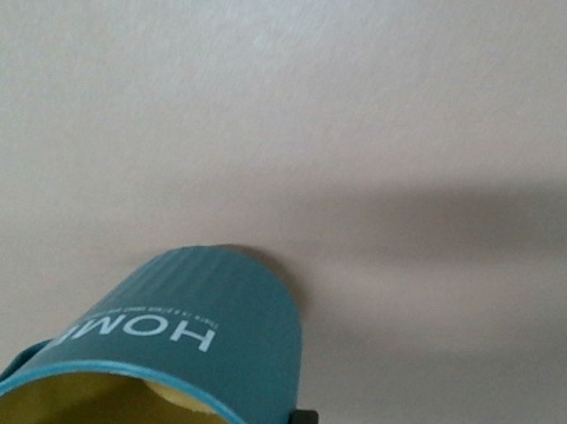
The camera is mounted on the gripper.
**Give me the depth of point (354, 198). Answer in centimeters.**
Its depth is about 21.2 centimeters.

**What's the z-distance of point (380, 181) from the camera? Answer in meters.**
0.209 meters, roughly.

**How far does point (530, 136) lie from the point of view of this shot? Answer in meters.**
Around 0.195 meters.

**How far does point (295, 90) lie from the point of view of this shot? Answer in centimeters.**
I'd say 20.8 centimeters.

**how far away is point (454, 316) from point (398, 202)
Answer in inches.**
roughly 2.1 inches

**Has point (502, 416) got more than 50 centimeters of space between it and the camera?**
Nope.

